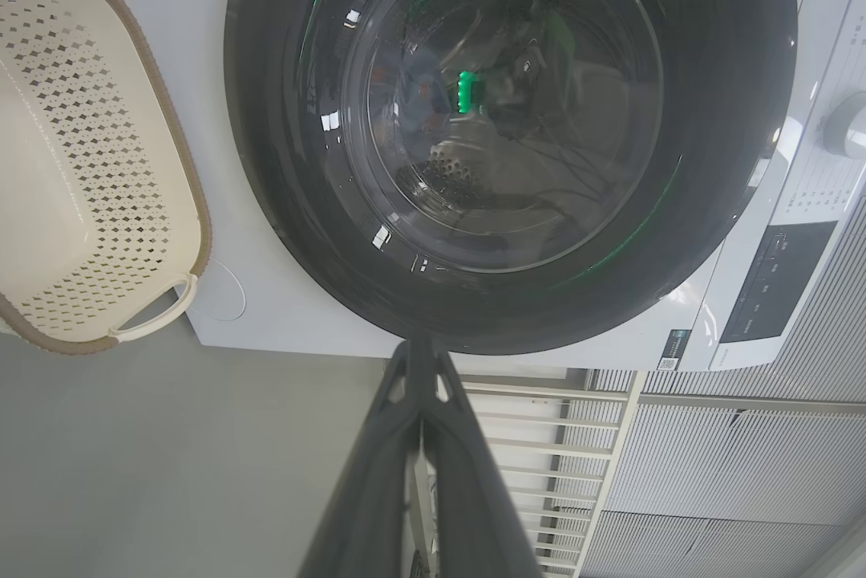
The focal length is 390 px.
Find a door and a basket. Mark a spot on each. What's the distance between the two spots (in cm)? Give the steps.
Door: at (288, 200), depth ≈ 38.6 cm
Basket: at (159, 185), depth ≈ 41.9 cm
Difference in the image plane ≈ 15.8 cm
Depth difference = 41.9 - 38.6 = 3.3 cm
Straight-line distance = √(difference in the image plane² + depth difference²) = √(15.8² + 3.3²) = 16.1 cm
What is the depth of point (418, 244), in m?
0.432
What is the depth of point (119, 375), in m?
0.462
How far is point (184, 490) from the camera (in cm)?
55.6
